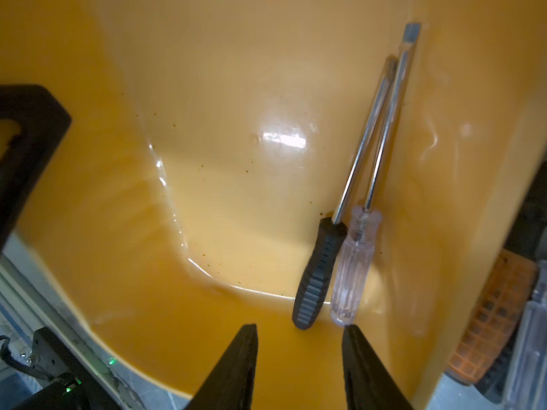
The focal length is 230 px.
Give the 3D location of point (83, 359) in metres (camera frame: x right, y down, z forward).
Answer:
(-0.225, 0.172, 0.295)

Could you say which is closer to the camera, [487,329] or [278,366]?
[487,329]

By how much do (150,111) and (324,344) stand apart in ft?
0.518

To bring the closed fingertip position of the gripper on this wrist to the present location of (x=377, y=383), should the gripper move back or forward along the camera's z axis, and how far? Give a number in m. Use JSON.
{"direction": "back", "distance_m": 0.033}

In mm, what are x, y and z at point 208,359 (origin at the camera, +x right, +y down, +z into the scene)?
(-38, 85, 140)

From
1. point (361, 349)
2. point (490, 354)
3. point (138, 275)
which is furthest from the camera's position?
point (138, 275)

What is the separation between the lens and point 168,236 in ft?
0.519

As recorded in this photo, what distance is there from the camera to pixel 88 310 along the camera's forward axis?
0.127 metres

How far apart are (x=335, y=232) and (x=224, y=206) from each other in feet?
0.221

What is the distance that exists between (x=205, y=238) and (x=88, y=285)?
61 millimetres

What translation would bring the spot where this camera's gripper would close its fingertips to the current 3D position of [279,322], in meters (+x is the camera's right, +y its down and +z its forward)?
(-0.005, 0.021, 0.057)

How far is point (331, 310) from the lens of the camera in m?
0.145

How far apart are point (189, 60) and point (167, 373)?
15.4 cm

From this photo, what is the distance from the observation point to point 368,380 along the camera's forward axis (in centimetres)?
6.3

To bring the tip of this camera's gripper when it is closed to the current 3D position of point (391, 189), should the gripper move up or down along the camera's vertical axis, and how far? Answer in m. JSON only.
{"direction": "up", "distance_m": 0.058}

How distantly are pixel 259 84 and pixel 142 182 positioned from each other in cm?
8.7

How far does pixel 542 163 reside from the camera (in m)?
0.094

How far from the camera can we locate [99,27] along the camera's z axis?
0.113 metres

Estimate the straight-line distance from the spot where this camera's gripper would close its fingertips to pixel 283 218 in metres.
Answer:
0.059

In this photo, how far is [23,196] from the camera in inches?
3.88

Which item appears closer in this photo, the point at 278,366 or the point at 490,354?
the point at 490,354

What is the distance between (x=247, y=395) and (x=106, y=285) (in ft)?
0.315

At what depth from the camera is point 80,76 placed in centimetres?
11.2

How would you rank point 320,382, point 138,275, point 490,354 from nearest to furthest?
1. point 490,354
2. point 320,382
3. point 138,275

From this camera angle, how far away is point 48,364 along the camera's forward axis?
1.050 feet

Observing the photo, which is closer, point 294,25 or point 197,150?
point 294,25

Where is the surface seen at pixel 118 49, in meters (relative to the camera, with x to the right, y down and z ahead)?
(-0.073, -0.069, 0.117)
